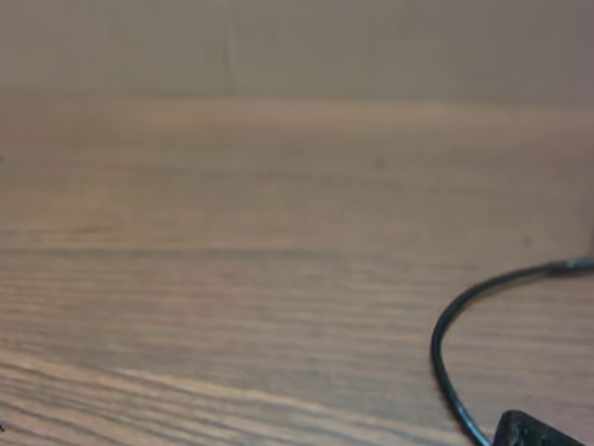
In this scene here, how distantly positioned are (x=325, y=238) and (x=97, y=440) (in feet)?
0.637

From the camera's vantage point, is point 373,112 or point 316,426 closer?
point 316,426

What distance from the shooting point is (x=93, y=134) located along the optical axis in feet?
1.656

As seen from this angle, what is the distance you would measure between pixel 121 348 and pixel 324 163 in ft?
0.781

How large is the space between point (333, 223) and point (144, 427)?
19.4 cm

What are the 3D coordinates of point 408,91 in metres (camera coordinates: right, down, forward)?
(0.111, -0.132, 0.543)

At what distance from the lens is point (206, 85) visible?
1.884 feet

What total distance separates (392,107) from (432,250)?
0.748 ft

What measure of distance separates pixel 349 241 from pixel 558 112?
0.935 feet

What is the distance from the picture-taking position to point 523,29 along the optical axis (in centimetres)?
49.6

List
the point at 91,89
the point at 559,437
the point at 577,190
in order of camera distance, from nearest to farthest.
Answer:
1. the point at 559,437
2. the point at 577,190
3. the point at 91,89

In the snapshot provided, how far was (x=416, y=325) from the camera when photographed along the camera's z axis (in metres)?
0.295

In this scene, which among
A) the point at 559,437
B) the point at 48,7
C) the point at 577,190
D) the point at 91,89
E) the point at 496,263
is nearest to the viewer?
the point at 559,437

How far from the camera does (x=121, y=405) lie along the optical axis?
25.1cm

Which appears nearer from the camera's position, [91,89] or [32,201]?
[32,201]

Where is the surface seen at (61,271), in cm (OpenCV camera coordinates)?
(-16.0, 3.3, 33.5)

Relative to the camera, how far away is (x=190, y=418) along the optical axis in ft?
0.804

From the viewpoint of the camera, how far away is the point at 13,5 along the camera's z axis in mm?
557

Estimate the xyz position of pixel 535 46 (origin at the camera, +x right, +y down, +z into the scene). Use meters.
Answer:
(0.216, -0.160, 0.501)

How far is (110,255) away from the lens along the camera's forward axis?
0.349m

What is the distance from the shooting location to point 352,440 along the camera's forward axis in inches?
9.33

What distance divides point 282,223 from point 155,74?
0.302 metres

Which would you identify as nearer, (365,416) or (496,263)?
(365,416)
